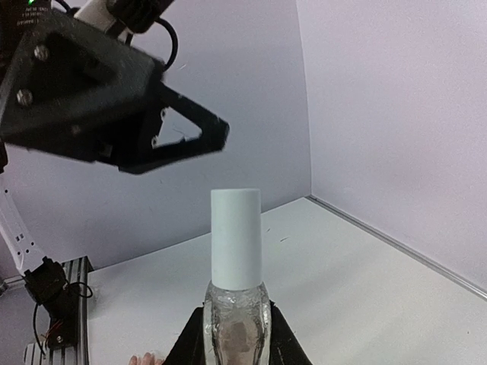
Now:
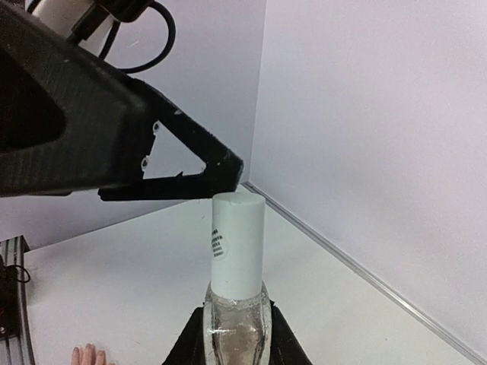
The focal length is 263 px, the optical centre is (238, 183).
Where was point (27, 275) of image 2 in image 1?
[89, 291]
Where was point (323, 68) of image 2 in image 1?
[361, 64]
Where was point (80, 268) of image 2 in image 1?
[142, 283]
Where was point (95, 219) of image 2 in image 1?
[158, 239]
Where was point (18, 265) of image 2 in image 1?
[81, 282]
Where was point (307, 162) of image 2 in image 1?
[364, 161]
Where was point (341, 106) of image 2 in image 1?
[386, 97]
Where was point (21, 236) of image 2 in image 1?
[85, 257]
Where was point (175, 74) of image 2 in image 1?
[224, 93]
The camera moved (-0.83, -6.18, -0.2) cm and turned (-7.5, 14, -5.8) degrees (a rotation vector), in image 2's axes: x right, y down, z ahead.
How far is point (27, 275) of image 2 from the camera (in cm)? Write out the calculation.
Match in image 1: (89, 291)
Lens distortion: too large to triangulate
Depth ≈ 45.6 cm
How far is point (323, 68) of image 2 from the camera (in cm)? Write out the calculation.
Match in image 1: (361, 64)
Lens distortion: too large to triangulate
Depth ≈ 58.1 cm
